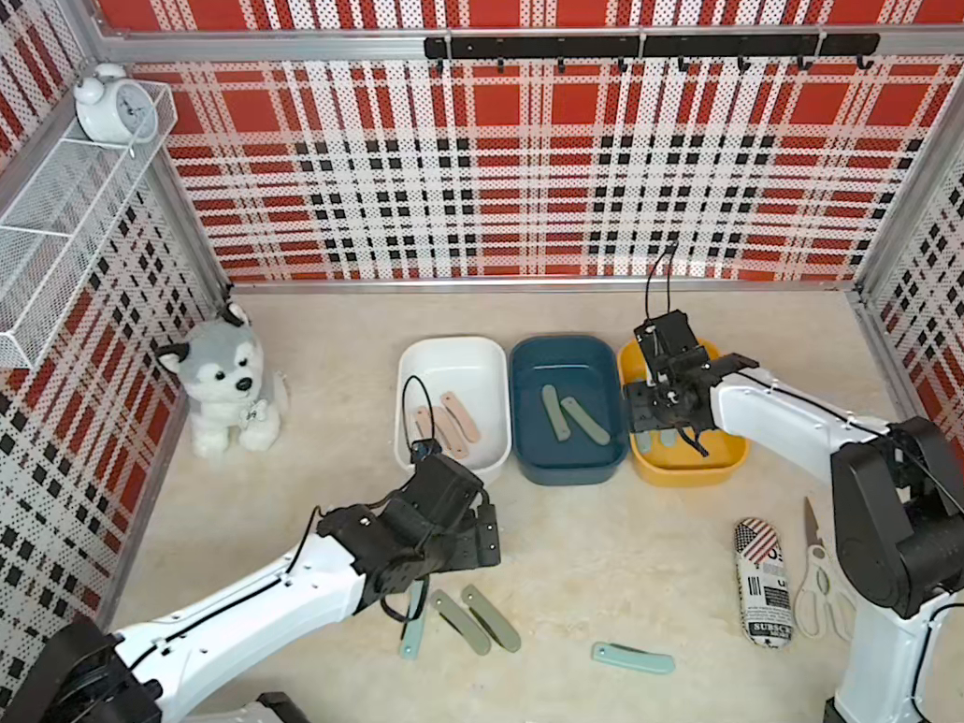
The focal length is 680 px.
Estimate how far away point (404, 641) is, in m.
0.84
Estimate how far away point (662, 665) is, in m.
0.83
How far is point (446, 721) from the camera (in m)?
0.79
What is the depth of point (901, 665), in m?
0.58
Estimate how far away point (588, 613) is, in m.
0.87
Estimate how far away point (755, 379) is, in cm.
66.8
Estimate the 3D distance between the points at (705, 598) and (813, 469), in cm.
36.8
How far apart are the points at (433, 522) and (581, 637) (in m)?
0.33
